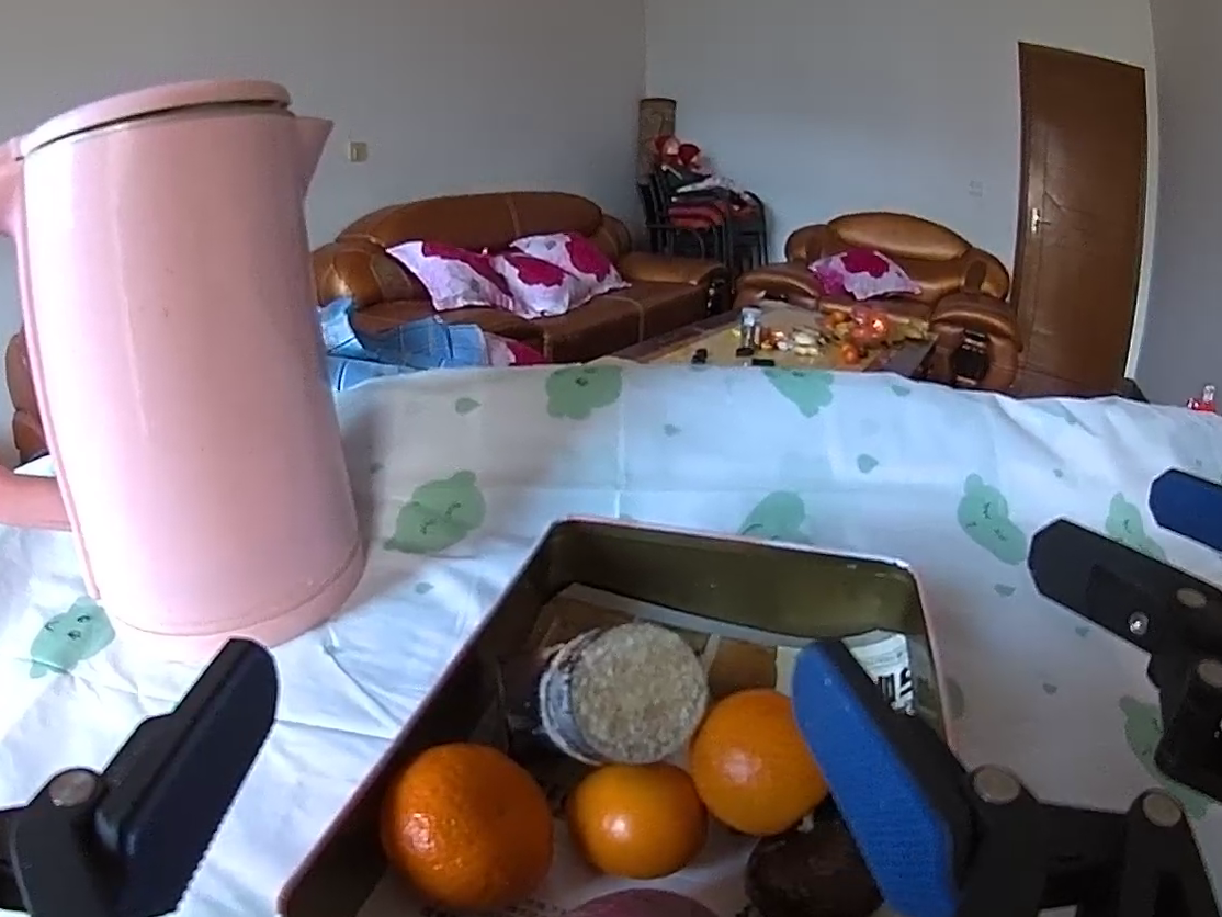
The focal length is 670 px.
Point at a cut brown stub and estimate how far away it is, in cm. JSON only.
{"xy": [628, 692], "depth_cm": 16.2}
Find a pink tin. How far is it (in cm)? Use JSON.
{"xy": [913, 588], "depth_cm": 22.1}
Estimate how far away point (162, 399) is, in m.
0.228
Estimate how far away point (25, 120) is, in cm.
151.9
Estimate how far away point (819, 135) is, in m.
3.659
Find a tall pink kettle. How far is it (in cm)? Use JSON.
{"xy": [179, 368], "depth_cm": 22.8}
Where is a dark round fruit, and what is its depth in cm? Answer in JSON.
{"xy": [808, 879], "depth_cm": 13.4}
